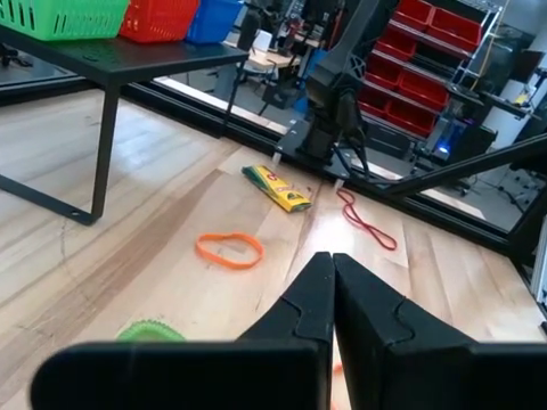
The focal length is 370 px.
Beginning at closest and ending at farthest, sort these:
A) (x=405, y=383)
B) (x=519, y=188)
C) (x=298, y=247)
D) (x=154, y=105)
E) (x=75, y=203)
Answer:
(x=405, y=383), (x=75, y=203), (x=298, y=247), (x=154, y=105), (x=519, y=188)

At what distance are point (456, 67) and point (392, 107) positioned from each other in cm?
73.4

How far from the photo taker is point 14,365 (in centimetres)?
21.4

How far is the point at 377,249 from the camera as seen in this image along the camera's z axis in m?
0.456

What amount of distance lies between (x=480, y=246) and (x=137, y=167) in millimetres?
522

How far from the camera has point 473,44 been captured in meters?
3.501

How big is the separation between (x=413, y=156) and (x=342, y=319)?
4055mm

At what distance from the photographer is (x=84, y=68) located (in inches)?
10.54

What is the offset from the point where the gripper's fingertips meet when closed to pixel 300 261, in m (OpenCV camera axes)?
(0.011, 0.039, 0.276)

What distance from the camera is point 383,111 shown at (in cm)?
403.9

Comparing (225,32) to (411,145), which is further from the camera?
(411,145)

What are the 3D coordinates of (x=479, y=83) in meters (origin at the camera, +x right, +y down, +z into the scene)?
(2.081, -1.228, 3.582)

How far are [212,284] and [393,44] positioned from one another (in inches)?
160.96

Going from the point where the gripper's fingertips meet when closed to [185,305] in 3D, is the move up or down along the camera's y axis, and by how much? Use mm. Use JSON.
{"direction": "down", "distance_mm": 57}

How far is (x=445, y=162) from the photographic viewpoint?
12.302 feet

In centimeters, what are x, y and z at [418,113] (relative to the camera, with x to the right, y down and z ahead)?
(157.6, -99.4, 389.6)

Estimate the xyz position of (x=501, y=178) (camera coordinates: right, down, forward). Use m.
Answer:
(2.493, -0.293, 3.841)

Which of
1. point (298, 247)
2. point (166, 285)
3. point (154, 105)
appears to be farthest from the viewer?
point (154, 105)

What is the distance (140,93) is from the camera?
2.013 feet

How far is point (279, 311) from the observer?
0.229ft

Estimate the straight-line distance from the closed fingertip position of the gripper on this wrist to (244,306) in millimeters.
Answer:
210

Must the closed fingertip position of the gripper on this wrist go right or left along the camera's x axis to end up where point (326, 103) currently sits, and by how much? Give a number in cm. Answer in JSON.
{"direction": "right", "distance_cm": 5.9}

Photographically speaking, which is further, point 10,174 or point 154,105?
point 154,105

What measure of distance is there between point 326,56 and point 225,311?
397mm

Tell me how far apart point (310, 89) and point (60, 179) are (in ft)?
1.138

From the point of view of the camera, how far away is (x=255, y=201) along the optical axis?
0.463 metres

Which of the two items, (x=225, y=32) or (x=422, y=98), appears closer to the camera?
(x=225, y=32)
